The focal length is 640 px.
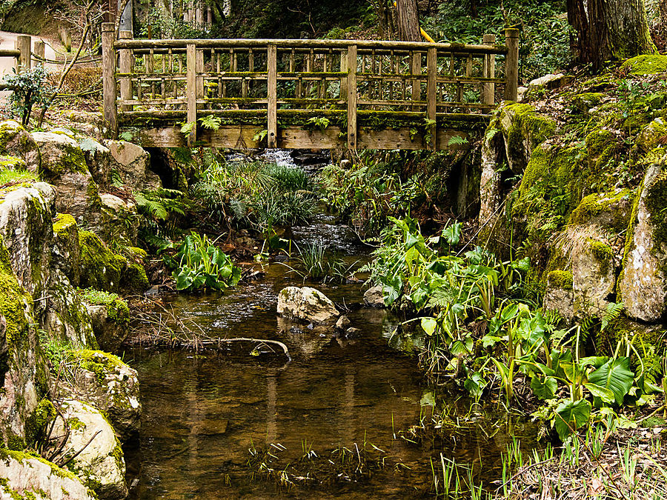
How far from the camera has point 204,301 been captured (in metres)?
8.88

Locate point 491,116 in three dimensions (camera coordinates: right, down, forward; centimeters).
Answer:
(244, -206, 986)

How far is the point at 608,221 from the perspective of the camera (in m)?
5.54

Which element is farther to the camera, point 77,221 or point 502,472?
point 77,221

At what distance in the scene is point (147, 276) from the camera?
910 centimetres

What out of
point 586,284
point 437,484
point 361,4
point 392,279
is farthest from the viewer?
point 361,4

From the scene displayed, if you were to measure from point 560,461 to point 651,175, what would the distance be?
228 centimetres

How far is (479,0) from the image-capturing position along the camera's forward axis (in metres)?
16.9

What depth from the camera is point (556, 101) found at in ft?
27.6

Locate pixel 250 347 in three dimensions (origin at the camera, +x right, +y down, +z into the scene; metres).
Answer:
(-0.94, 1.11, 7.27)

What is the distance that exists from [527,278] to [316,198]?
7602mm

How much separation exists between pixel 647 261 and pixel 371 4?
1508 centimetres

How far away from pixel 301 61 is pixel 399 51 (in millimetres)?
8565

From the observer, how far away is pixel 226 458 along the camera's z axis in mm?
4816

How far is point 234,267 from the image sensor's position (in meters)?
9.66

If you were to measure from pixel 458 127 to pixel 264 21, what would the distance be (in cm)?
1079

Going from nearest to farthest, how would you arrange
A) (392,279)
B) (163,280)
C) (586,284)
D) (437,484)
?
(437,484), (586,284), (392,279), (163,280)

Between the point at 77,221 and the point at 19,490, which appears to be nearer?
the point at 19,490

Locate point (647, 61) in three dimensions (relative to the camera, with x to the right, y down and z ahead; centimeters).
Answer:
(392, -235, 798)

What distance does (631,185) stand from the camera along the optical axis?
5641 millimetres

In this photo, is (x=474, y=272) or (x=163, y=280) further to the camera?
(x=163, y=280)

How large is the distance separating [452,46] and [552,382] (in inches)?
259

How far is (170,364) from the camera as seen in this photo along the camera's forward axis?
6.70m
